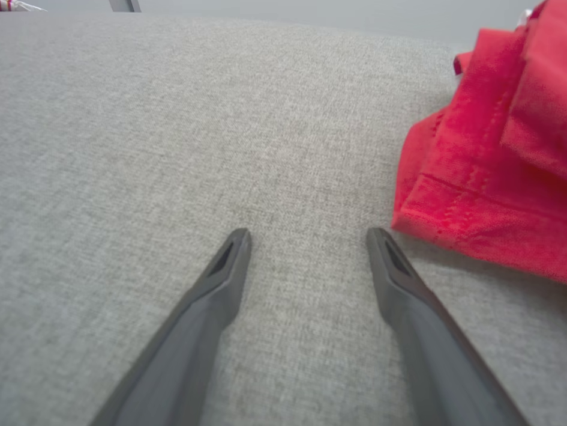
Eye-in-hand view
1. Is the gap between the camera and the surface at (324, 396) smaller than 30 millimeters? Answer yes or no.
No
2. Tell me the distance from the camera to the surface at (285, 405). Measure in mm.
67 millimeters
3. For my depth test, please say which of the surface at (58, 316) and the surface at (204, 144) is the farther object.
The surface at (204, 144)
4. checking depth order, the surface at (204, 300) or the surface at (306, 115) nearer the camera?
The surface at (204, 300)
5. What's the distance to the surface at (66, 128) from the camera position in mm?
133 millimeters
6. how far is the surface at (66, 128) from the surface at (204, 300) in real life
Measure in mm.
113 millimeters
